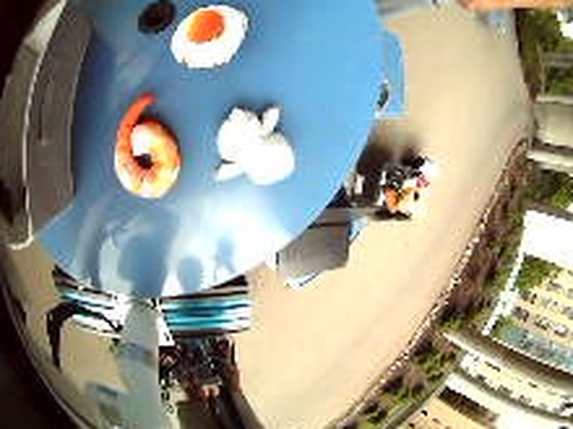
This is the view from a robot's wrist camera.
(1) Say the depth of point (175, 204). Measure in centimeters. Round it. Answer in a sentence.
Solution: Point (175, 204) lies at roughly 35 centimeters from the camera.
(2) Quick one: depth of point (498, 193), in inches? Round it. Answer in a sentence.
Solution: In camera coordinates, point (498, 193) has a depth of 109 inches.
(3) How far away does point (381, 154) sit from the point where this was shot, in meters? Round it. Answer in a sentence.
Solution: The camera is separated from point (381, 154) by 1.32 meters.
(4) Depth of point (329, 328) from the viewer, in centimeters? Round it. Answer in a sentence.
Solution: The distance between the lens and point (329, 328) is 182 centimeters.
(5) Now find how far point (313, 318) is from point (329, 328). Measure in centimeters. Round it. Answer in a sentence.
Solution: Between point (329, 328) and point (313, 318), the distance is 32 centimeters.
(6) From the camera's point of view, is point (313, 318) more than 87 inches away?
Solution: Nope.
